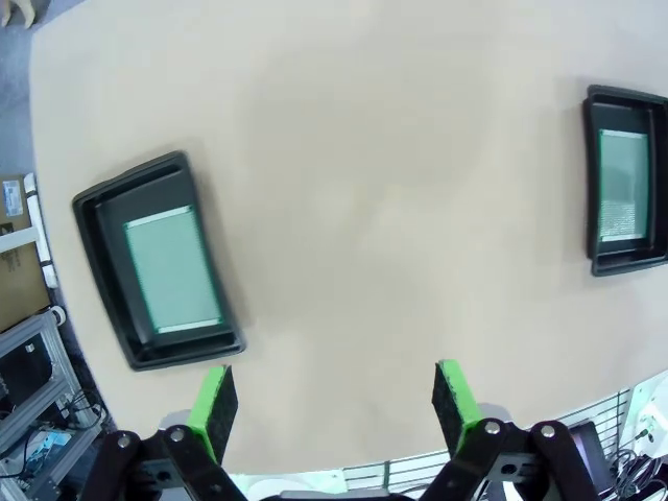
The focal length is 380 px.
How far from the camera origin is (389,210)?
1.095 feet

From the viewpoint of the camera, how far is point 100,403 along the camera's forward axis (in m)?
1.408

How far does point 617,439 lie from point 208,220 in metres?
0.861

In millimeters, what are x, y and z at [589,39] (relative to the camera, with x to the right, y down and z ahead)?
(270, -230, 284)

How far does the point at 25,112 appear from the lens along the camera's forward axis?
3.654 ft

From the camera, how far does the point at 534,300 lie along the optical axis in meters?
0.352

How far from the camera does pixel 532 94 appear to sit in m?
0.304

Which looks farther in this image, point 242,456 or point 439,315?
point 242,456

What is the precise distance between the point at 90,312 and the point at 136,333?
70mm

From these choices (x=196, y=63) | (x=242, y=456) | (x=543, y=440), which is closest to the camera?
(x=543, y=440)

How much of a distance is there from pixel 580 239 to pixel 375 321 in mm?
235

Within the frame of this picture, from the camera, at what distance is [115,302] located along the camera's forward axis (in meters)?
0.336

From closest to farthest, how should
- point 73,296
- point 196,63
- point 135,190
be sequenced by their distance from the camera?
point 196,63 → point 135,190 → point 73,296

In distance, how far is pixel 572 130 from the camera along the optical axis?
31.0cm

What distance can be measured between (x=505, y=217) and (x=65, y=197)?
0.459 metres

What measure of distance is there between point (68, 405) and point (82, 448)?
19.8 centimetres

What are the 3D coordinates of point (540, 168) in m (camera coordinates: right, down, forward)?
(0.199, -0.084, 0.321)

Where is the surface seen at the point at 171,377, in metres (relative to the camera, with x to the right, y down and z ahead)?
(-0.183, 0.137, 0.379)

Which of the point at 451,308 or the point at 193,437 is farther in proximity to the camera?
the point at 451,308

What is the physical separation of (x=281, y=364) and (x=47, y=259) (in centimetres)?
146.3

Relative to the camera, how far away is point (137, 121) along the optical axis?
315 mm

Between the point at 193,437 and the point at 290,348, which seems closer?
the point at 193,437

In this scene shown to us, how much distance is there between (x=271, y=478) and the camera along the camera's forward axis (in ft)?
1.851
